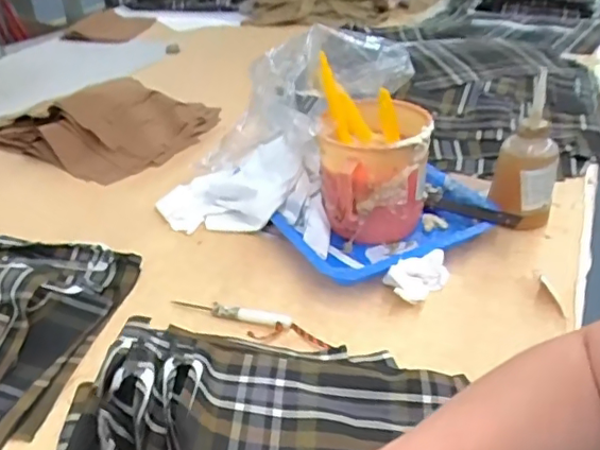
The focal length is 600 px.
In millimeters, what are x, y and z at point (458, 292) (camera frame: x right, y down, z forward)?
(152, 65, 588)

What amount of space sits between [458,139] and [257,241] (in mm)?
341

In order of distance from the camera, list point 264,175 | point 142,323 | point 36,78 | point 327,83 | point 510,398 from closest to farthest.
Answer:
point 510,398 → point 142,323 → point 327,83 → point 264,175 → point 36,78

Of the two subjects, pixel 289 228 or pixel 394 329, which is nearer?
pixel 394 329

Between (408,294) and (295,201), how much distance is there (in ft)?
0.582

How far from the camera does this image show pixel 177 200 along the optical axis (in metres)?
0.747

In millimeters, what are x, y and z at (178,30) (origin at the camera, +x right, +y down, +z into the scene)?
(-307, -495, 1505)

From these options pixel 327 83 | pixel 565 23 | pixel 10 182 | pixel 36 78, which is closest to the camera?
pixel 327 83

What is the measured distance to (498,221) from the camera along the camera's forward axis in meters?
0.643

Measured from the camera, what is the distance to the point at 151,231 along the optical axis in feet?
2.374

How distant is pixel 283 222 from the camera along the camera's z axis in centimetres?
68.0

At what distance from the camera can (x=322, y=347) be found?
20.94 inches

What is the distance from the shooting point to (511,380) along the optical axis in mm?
363

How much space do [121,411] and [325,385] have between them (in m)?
0.156

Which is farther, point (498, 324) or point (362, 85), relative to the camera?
point (362, 85)

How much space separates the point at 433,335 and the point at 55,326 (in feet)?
1.177

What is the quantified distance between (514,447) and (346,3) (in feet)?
3.962

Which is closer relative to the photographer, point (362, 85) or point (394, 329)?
point (394, 329)

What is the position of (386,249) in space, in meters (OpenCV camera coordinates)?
(0.092, 0.027, 0.652)

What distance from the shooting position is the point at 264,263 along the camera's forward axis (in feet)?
2.109

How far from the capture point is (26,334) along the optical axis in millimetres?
545

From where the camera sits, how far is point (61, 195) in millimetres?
798

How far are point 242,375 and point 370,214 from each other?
23.6cm
